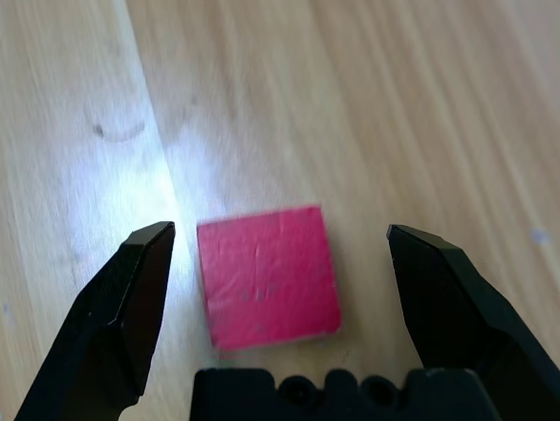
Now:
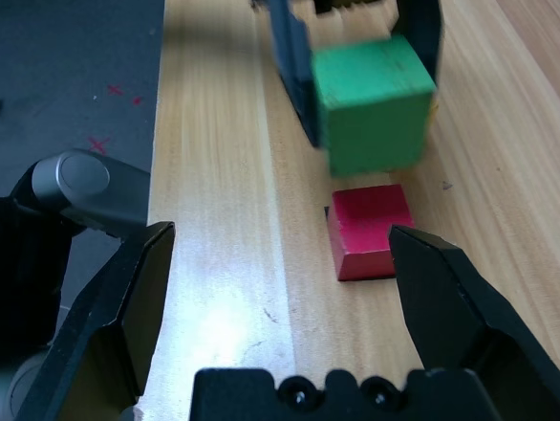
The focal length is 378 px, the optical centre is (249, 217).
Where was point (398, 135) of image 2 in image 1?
out of view
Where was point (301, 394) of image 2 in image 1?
on the gripper
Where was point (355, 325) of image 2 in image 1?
[218, 29]
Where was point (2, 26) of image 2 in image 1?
out of view
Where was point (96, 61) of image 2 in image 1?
out of view
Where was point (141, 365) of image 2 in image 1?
on the gripper
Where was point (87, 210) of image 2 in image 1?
out of view
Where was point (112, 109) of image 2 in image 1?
out of view
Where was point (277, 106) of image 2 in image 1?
out of view
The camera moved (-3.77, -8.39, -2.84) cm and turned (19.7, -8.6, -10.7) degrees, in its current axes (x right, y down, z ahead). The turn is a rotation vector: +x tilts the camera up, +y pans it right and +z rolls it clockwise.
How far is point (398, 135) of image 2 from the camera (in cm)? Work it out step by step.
Same point in image 1: out of view, so can't triangulate
Estimated depth ≈ 15.6 cm
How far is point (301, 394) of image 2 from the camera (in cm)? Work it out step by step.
Same point in image 1: it moves with the camera, so can't triangulate
Estimated depth ≈ 6.3 cm
